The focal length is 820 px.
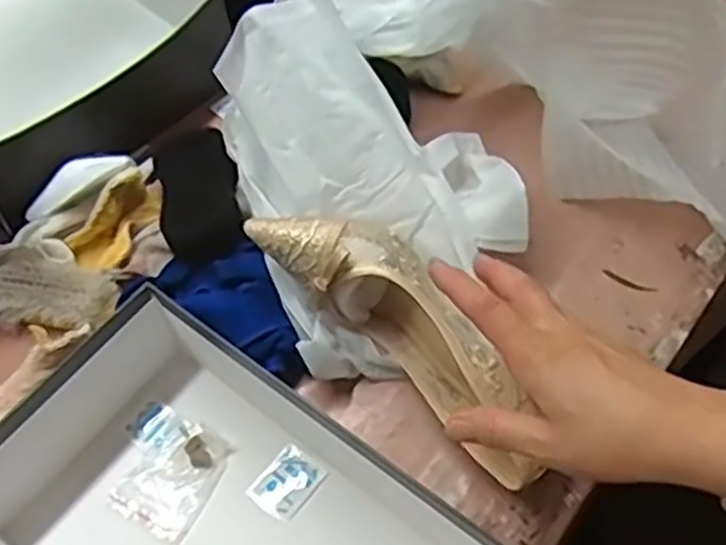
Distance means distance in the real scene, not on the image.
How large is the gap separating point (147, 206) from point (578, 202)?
0.348 meters

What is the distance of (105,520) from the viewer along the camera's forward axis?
1.757 feet

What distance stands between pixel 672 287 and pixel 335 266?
25.8cm

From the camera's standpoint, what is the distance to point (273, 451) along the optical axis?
21.80 inches

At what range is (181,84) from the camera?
2.693ft

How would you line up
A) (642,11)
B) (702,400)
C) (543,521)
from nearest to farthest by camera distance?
(702,400), (543,521), (642,11)

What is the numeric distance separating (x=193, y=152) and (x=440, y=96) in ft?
0.744

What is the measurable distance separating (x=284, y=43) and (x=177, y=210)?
0.495ft

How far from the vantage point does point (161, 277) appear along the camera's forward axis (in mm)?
618

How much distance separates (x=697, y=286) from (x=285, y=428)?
0.320 m

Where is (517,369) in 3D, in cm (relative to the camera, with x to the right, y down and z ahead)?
(7.8, 4.9, 41.5)

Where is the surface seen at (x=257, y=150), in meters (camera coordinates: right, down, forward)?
(-0.079, -0.091, 0.605)

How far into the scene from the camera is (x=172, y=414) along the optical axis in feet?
1.879

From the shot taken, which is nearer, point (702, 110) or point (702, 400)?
point (702, 400)

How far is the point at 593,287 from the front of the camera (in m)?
0.616

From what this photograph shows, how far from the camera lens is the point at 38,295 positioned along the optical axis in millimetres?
597

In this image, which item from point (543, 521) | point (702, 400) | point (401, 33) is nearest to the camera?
point (702, 400)

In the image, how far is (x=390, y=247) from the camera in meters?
0.548

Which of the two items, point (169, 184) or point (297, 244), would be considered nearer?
point (297, 244)

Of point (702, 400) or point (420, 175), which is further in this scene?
point (420, 175)

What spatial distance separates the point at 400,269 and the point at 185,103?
1.293 feet

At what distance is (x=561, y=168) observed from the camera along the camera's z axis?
65.9cm

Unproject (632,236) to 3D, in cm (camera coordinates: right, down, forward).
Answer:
(20.9, -2.8, 64.2)
